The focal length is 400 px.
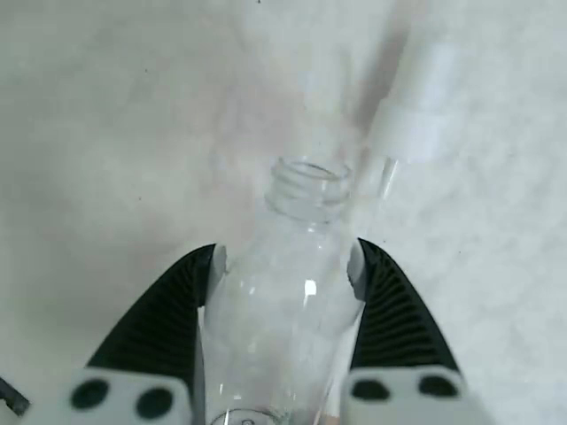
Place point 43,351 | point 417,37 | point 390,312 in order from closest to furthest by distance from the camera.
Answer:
point 390,312 → point 417,37 → point 43,351

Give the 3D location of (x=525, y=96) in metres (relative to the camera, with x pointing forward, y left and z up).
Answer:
(0.151, -0.089, 0.044)

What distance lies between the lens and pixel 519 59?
0.147m

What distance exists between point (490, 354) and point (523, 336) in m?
0.018

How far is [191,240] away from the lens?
7.42 inches

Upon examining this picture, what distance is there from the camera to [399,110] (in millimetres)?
152

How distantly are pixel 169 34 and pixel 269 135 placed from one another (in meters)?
0.055

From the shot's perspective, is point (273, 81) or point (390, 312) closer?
point (390, 312)

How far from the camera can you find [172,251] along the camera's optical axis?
7.51 inches

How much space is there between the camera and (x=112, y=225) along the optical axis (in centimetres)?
18.5

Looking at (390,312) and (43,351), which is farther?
(43,351)

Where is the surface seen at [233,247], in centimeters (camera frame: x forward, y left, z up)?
(18.9, 2.7, -1.6)

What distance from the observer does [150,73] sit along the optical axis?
162 millimetres

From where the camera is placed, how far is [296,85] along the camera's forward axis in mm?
158

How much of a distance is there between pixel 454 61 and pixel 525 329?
5.16 inches

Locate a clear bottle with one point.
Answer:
[292, 297]

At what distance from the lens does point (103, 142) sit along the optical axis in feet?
0.562

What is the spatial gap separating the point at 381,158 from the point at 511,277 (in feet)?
0.270
